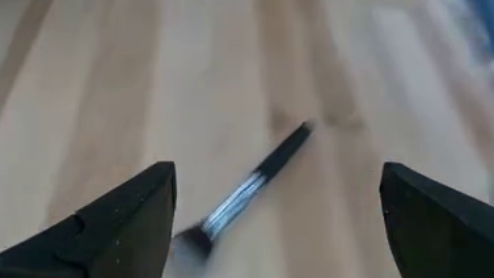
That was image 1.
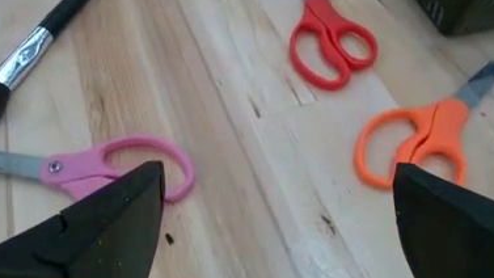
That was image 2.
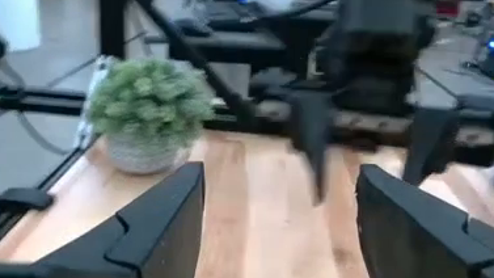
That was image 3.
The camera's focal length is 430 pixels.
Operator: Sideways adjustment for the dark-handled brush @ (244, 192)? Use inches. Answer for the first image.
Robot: Left by 0.3 in
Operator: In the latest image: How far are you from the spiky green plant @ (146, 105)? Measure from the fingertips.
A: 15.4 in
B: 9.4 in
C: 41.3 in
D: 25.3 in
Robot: A
